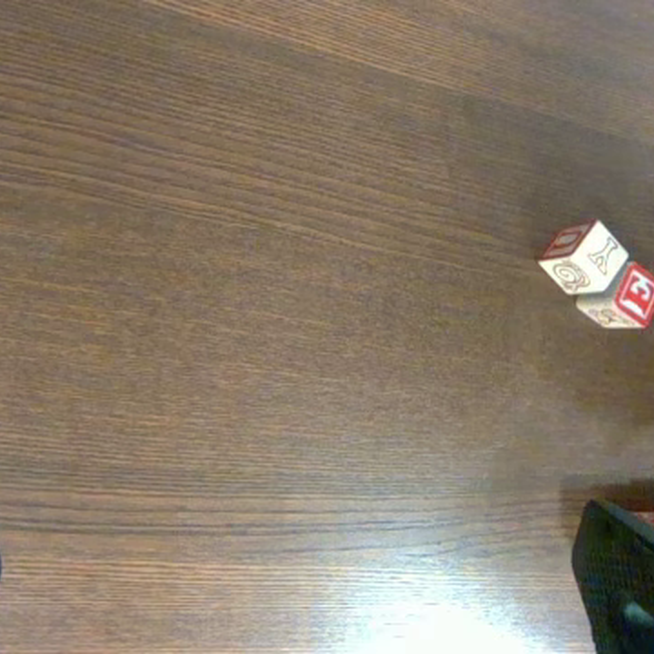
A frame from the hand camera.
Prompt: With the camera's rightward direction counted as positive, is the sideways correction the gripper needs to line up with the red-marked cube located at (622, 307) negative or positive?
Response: positive

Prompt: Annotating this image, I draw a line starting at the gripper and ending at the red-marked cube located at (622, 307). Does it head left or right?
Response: right

